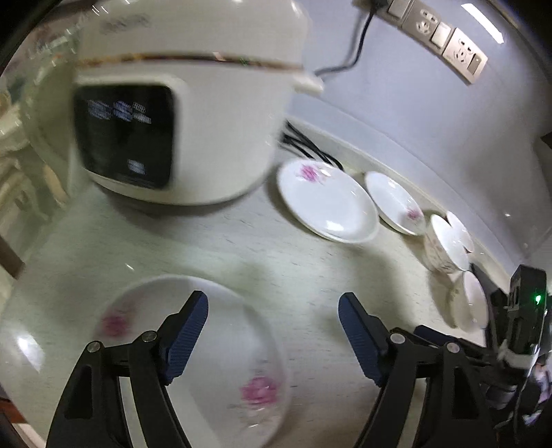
A string stretched from the spot at pixel (169, 255) to the spot at pixel (400, 95) would measure 39.5 centimeters.
Of the spot at pixel (251, 131) and the spot at pixel (169, 255), the one with the larger depth is the spot at pixel (169, 255).
The spot at pixel (166, 266) has a depth from the camera of 15.5 centimeters.
The camera's distance to the spot at pixel (196, 90) comes out to 8.5 centimeters.
Between the spot at pixel (400, 95) and the spot at pixel (117, 159), the one lying at greater depth is the spot at pixel (400, 95).
